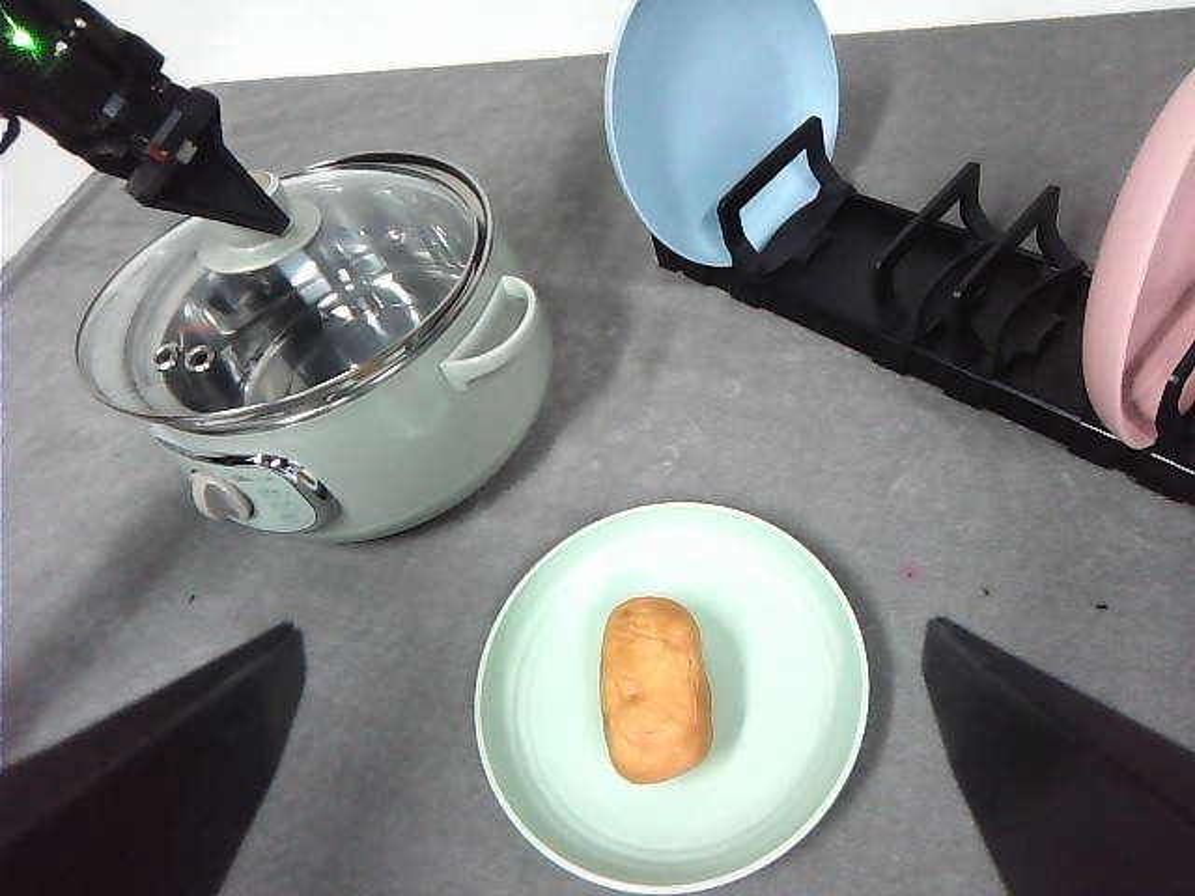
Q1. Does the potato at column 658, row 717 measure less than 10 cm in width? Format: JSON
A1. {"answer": true}

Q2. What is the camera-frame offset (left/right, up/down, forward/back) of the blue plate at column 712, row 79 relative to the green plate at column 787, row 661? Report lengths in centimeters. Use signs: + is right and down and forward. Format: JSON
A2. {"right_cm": -2.2, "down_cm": -35.9, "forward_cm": 14.1}

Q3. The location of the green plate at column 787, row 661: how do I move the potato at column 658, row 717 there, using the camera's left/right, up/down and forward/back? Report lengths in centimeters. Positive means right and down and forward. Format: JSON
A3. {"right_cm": 6.9, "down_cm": -1.3, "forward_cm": 4.8}

